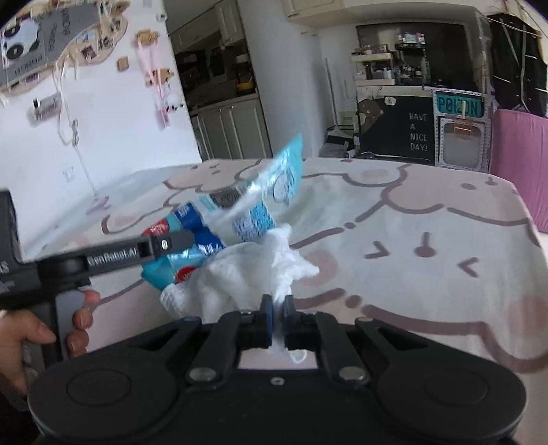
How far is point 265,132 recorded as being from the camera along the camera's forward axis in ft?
7.368

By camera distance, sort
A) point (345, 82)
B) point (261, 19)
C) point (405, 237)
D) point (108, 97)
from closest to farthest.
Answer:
point (405, 237)
point (108, 97)
point (261, 19)
point (345, 82)

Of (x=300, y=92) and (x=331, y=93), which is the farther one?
(x=331, y=93)

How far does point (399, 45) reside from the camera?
1.280 m

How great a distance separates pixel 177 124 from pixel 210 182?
805mm

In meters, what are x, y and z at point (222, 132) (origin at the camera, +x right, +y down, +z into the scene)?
(-0.616, -1.118, 2.510)

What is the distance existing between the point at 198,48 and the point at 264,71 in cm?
129.5

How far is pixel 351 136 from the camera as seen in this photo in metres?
2.066

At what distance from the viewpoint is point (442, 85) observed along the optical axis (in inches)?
50.42

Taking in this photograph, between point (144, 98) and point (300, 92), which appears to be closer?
point (144, 98)

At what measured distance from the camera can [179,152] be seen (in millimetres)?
1143

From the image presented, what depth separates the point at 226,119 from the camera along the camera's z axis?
238.9 cm

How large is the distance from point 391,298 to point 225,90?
314.1 centimetres

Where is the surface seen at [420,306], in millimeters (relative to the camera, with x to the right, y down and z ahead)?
(108, 53, 170)

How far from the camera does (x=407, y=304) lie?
17.6cm

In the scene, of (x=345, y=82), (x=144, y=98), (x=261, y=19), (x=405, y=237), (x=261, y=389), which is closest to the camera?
(x=261, y=389)

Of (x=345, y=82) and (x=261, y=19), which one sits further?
(x=345, y=82)

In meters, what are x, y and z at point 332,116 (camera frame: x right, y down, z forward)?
(0.490, -1.149, 2.197)

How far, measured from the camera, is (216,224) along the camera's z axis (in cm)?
23.6

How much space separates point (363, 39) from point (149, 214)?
222.5 cm

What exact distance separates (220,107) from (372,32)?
166.0 cm

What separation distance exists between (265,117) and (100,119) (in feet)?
5.275

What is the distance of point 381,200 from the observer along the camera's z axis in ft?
1.042
